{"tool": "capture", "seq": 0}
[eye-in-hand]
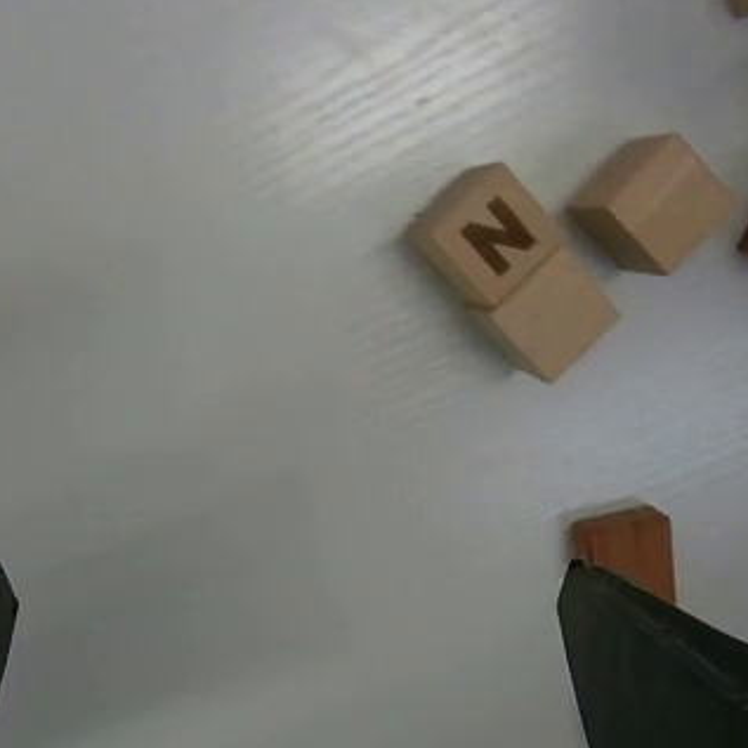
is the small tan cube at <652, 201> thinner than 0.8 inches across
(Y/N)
N
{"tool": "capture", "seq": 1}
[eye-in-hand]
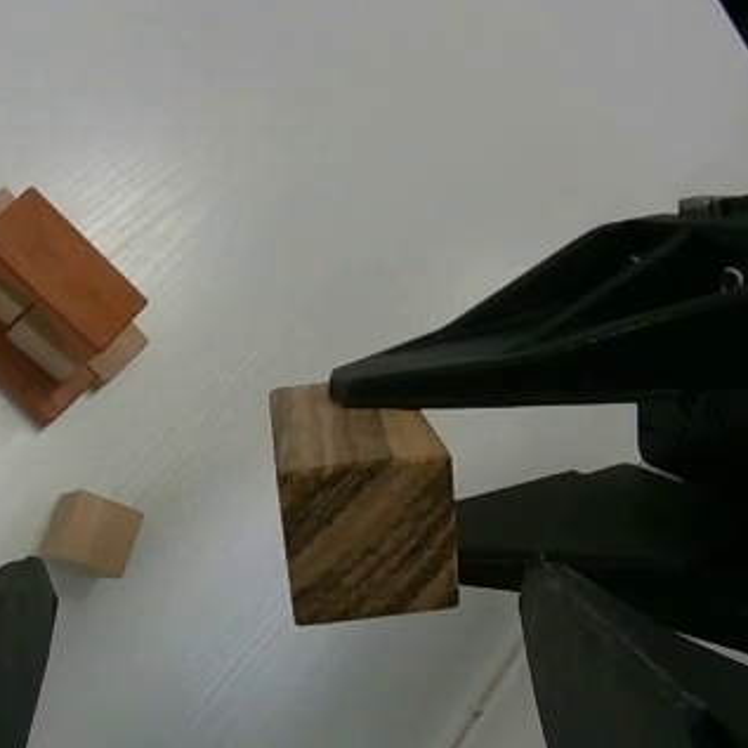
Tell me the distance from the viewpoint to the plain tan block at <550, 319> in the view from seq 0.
11 inches
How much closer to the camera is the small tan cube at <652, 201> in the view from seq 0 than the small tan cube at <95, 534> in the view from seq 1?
4 inches
